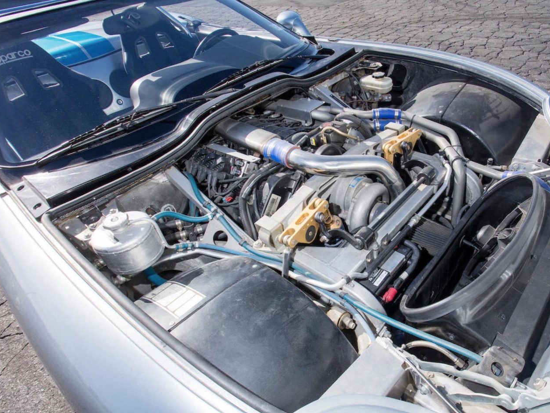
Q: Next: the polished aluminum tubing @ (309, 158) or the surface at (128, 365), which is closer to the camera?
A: The surface at (128, 365)
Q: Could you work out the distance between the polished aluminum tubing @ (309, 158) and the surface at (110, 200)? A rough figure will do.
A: 2 ft
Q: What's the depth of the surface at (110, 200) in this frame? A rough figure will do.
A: 5 ft
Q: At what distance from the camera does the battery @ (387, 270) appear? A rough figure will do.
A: 5 ft
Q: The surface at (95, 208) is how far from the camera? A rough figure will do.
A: 5 ft
